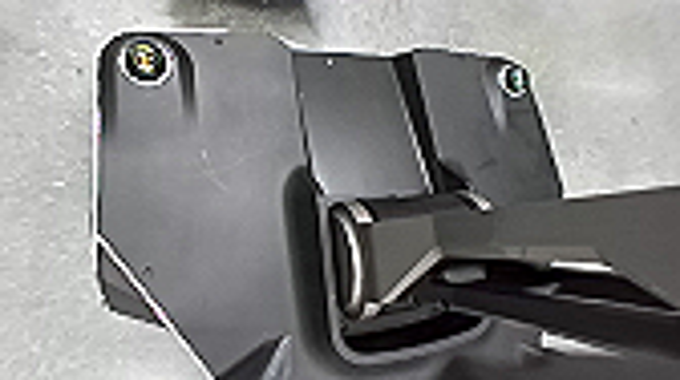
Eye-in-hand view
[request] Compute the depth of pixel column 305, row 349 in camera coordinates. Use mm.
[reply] roughly 383 mm
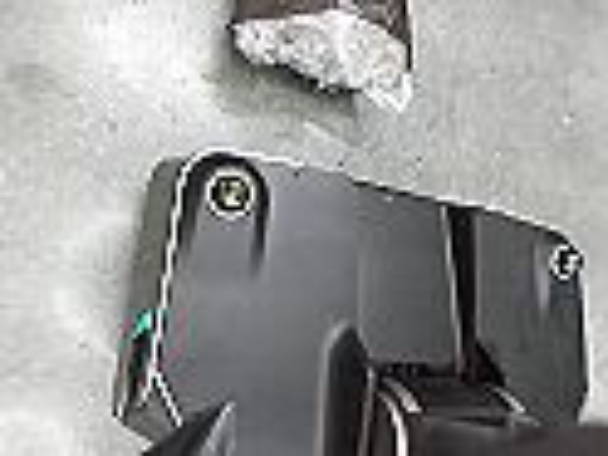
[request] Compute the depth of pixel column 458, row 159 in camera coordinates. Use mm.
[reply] roughly 1047 mm
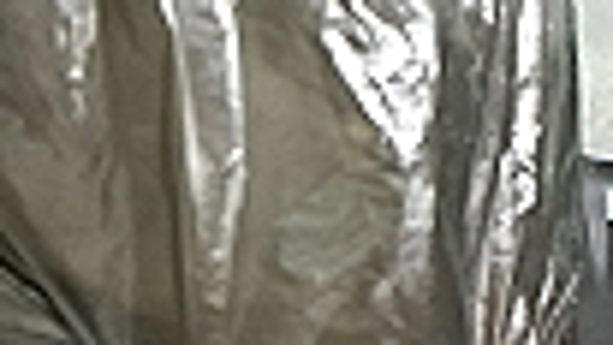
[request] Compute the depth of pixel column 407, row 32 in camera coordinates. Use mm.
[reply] roughly 136 mm
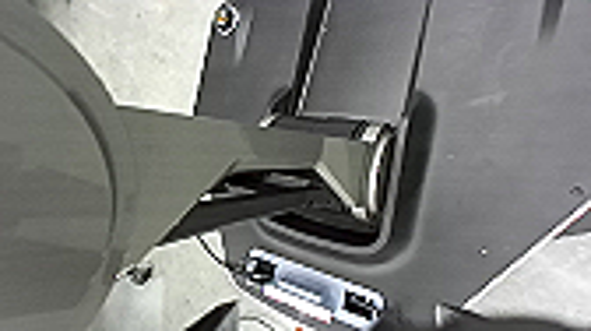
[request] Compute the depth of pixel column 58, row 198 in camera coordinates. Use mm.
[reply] roughly 106 mm
